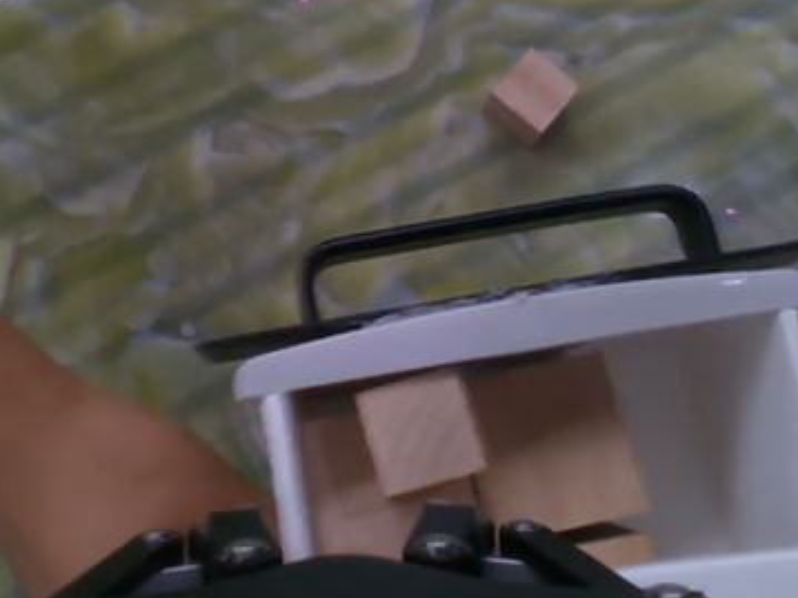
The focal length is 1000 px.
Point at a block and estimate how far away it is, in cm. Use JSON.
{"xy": [536, 90], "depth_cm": 46.7}
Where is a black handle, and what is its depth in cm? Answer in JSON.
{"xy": [663, 198], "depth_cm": 48.6}
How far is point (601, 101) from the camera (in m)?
0.497
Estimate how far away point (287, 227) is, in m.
0.483
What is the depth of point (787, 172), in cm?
49.2
